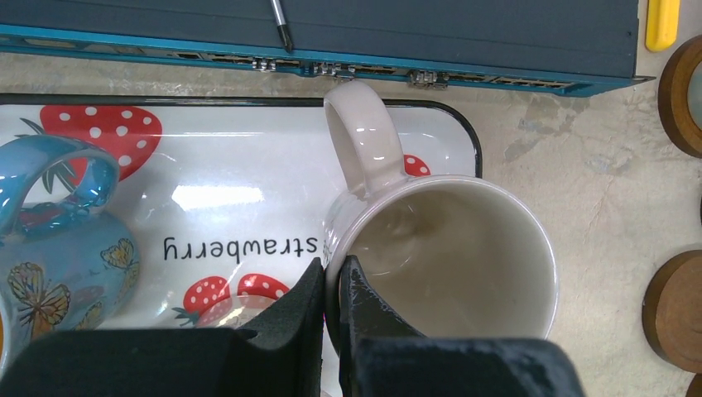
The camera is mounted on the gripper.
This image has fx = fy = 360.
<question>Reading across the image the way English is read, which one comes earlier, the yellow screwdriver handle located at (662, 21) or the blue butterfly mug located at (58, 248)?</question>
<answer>the blue butterfly mug</answer>
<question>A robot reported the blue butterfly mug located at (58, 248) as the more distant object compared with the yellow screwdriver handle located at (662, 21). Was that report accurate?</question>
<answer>no</answer>
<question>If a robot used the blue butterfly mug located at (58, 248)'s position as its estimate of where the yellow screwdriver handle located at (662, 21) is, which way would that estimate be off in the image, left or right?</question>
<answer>left</answer>
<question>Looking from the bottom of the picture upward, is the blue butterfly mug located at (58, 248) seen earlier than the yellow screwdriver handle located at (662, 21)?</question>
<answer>yes</answer>
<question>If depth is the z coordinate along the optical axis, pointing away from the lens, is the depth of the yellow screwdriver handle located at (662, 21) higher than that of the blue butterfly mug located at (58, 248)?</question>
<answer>yes</answer>
